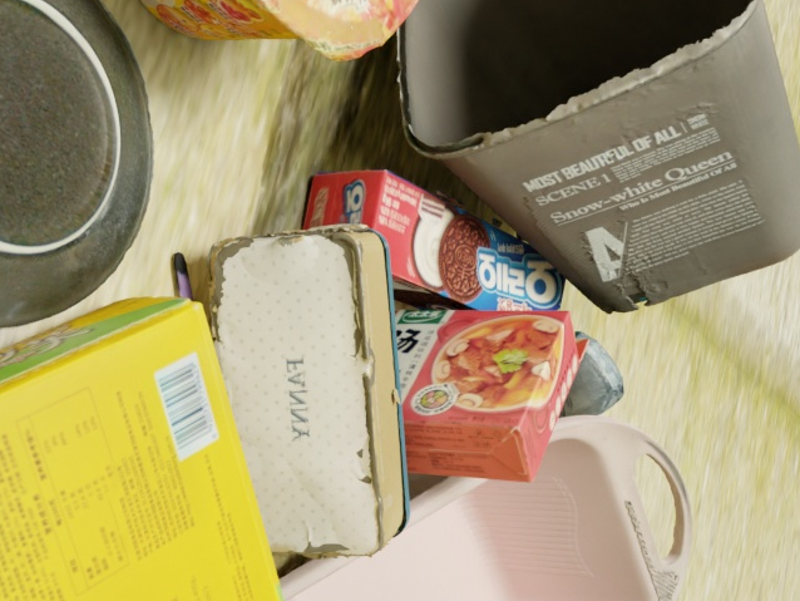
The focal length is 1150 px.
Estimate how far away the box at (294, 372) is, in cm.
59.9
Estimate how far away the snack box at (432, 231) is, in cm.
71.5
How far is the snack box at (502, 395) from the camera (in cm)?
66.7
